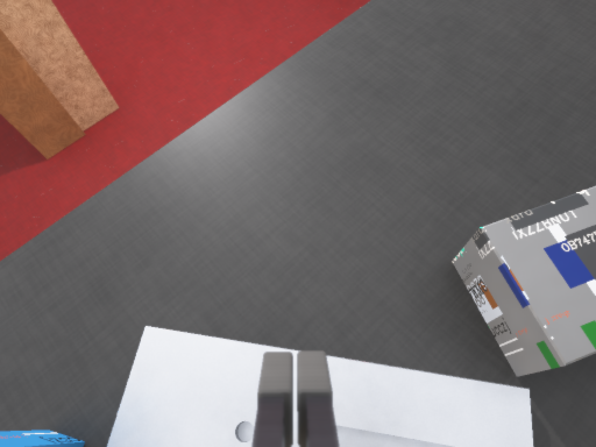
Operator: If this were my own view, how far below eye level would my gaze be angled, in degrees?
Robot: approximately 64 deg
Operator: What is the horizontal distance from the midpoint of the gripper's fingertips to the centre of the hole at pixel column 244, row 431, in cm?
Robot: approximately 3.2 centimetres
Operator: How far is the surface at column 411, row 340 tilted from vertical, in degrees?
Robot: approximately 90 deg
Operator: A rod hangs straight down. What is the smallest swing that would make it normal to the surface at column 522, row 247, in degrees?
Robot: approximately 0 deg
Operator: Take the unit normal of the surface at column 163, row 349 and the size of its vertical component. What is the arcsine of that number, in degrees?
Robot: approximately 90 deg
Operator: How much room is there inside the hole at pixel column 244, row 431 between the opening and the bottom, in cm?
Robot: approximately 0.7 centimetres
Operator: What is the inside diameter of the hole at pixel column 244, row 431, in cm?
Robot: approximately 0.9 centimetres
